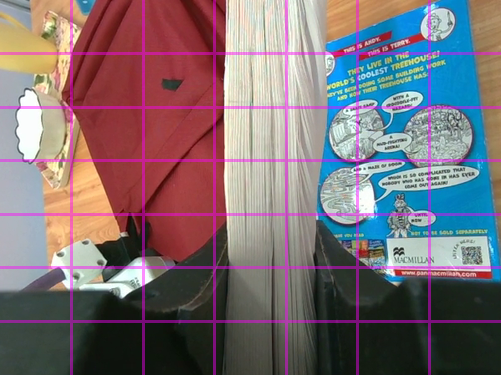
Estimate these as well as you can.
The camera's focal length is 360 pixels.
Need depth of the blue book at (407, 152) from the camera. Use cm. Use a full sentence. From the viewpoint of this photo, the blue book at (407, 152) is 25.4 cm away.
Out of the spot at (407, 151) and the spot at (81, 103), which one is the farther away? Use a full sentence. Between the spot at (81, 103) and the spot at (407, 151), the one that lies farther from the camera is the spot at (81, 103).
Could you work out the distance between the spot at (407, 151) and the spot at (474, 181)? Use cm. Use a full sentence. The Euclidean distance from the spot at (407, 151) to the spot at (474, 181) measures 4.8 cm.
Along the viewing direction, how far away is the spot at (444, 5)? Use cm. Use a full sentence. From the viewpoint of this photo, the spot at (444, 5) is 23.6 cm away.
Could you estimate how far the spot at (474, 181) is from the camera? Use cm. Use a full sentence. In camera coordinates, the spot at (474, 181) has a depth of 22.7 cm.
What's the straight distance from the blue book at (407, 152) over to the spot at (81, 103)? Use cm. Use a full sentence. The blue book at (407, 152) and the spot at (81, 103) sit about 45.6 cm from each other.
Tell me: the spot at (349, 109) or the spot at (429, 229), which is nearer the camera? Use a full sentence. Checking the spot at (349, 109) against the spot at (429, 229), the one with less depth is the spot at (429, 229).
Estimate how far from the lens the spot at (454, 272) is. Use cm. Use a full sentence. The spot at (454, 272) has a depth from the camera of 23.4 cm.
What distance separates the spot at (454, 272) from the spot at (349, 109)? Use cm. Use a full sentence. The actual distance between the spot at (454, 272) and the spot at (349, 109) is close to 14.2 cm.
